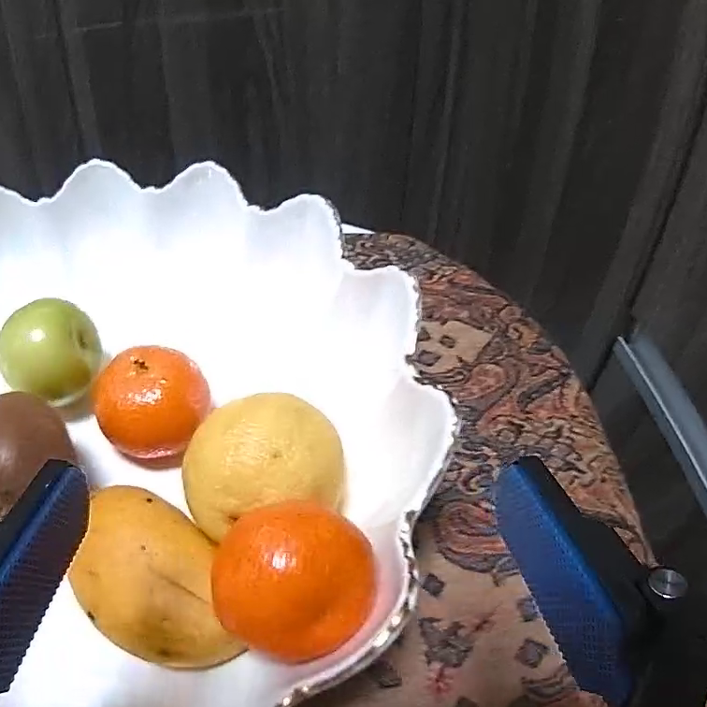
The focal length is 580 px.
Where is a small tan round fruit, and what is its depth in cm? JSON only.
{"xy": [259, 451], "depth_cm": 16.8}
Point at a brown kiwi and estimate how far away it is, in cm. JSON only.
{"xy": [4, 438], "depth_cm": 17.2}
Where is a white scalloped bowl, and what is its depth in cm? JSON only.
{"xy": [259, 295], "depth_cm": 26.4}
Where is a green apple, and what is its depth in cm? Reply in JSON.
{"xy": [46, 345], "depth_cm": 22.4}
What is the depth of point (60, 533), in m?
0.10
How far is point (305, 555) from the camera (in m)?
0.13
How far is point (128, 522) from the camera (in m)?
0.17
